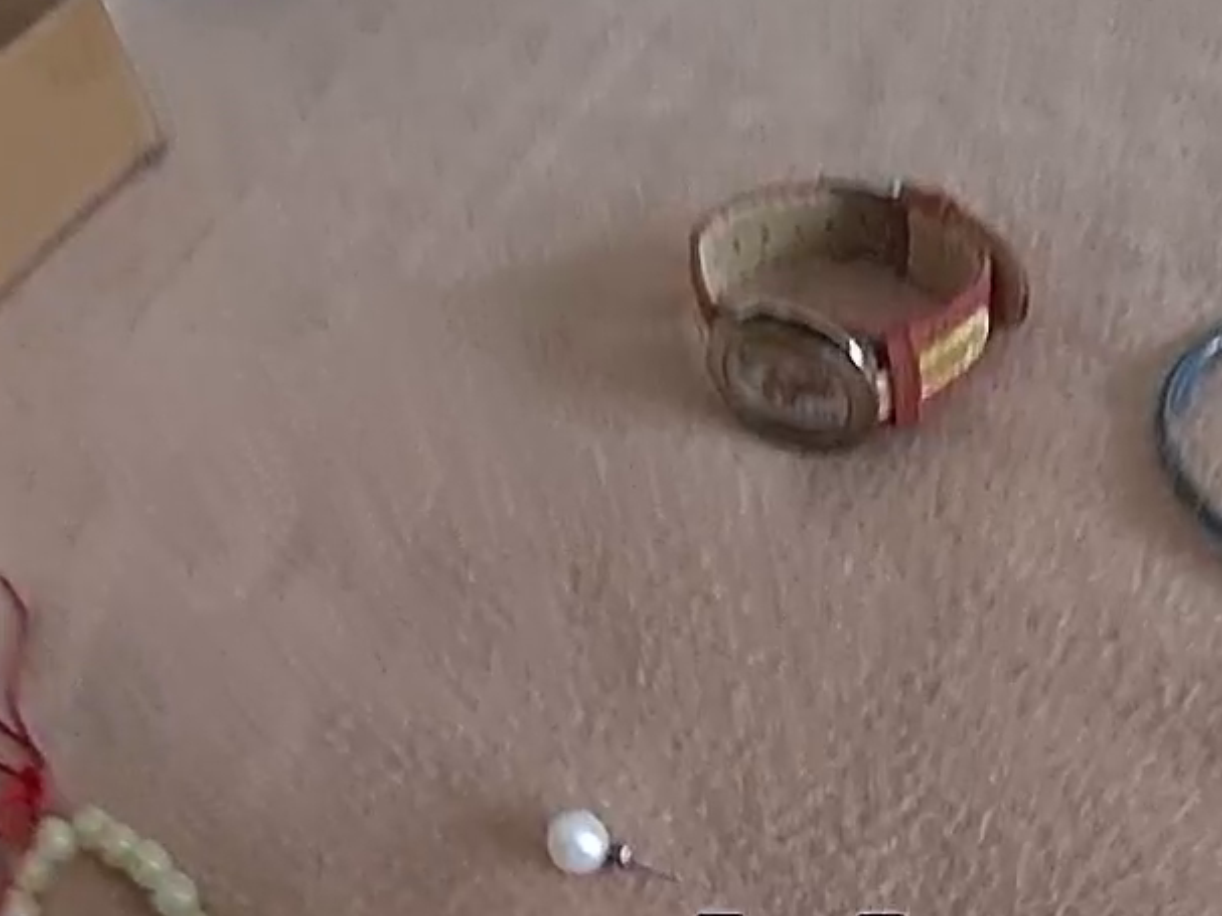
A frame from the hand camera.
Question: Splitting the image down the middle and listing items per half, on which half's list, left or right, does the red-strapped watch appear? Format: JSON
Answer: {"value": "right"}

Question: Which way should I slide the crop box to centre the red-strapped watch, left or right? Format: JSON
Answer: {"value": "right"}

